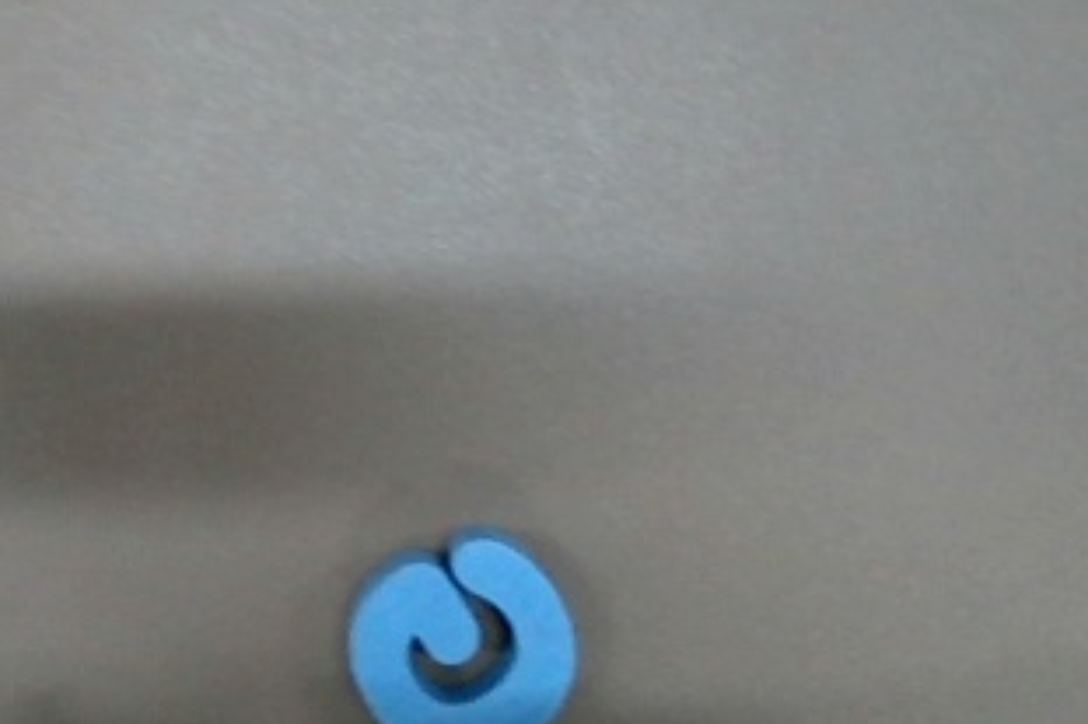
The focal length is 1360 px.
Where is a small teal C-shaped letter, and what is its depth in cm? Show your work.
Pixel: (463, 631)
Edges: (366, 698), (560, 601)
Apparent size = √((560 - 366)² + (698 - 601)²) = 217 px
Actual size ≈ 3.0 cm
Depth = focal length · actual size / apparent size = 1360 · 3.0 / 217 = 18.8 cm
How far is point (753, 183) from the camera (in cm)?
19.7
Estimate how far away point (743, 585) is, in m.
0.200
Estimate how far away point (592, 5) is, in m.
0.194
